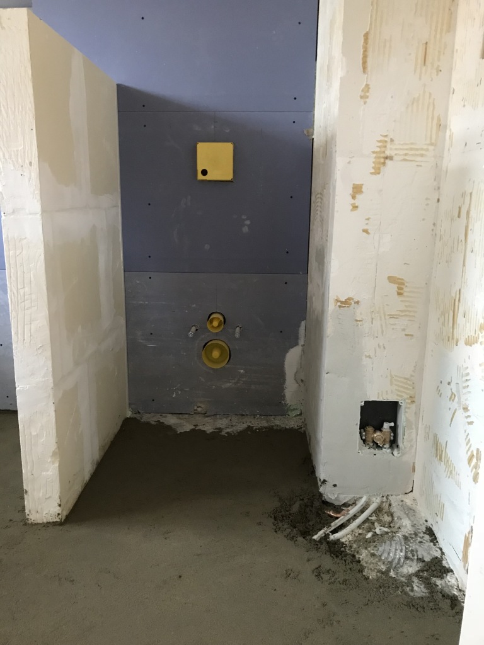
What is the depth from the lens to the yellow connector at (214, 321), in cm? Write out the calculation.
Edge pixels: (216, 311), (216, 332)
Physical span parallel to the image plane ≈ 8.3 cm
Apparent span = 332 − 311 = 21 px
Focal length ≈ 520 px
Depth = focal length × physical span / apparent span = 520 × 8.3 / 21 = 205.5 cm
